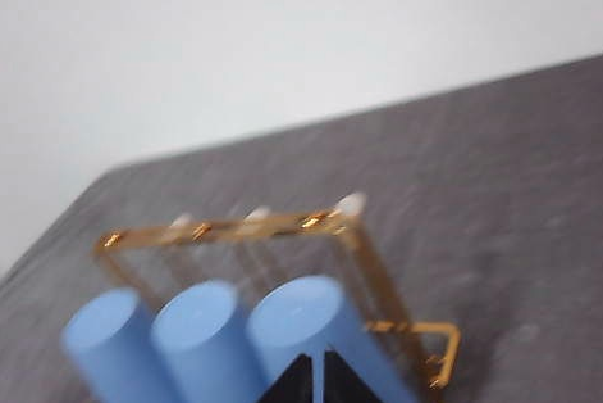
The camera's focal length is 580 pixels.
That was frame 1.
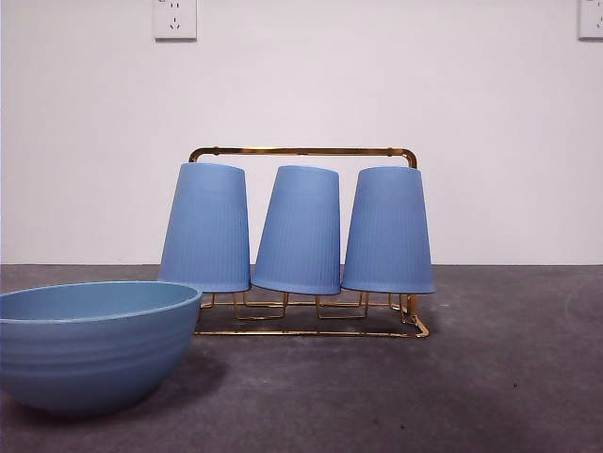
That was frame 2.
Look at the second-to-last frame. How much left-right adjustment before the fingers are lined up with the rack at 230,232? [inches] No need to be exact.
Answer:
2 in to the left
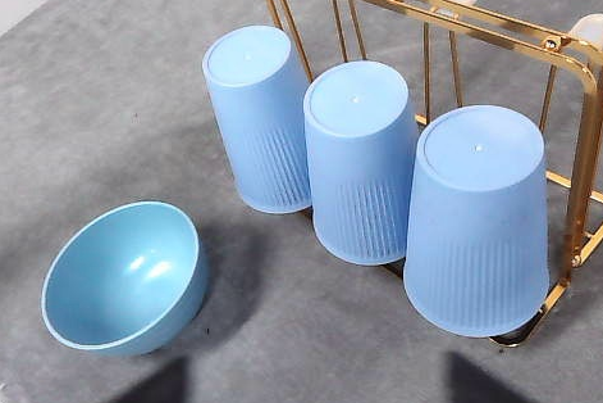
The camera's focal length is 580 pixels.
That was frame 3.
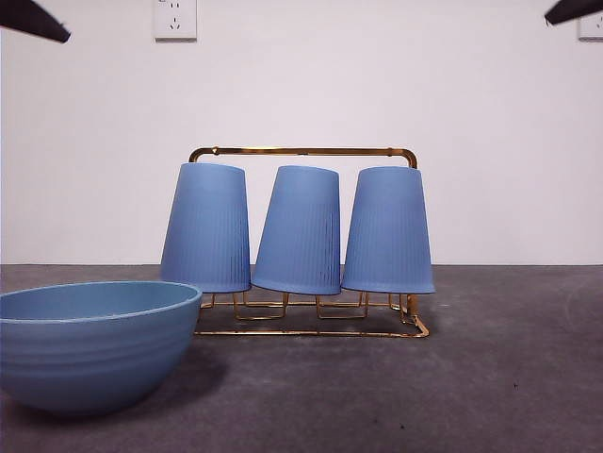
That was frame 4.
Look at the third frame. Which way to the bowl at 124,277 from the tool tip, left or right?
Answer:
left
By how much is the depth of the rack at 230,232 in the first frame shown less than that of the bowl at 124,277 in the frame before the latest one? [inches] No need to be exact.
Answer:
4 in
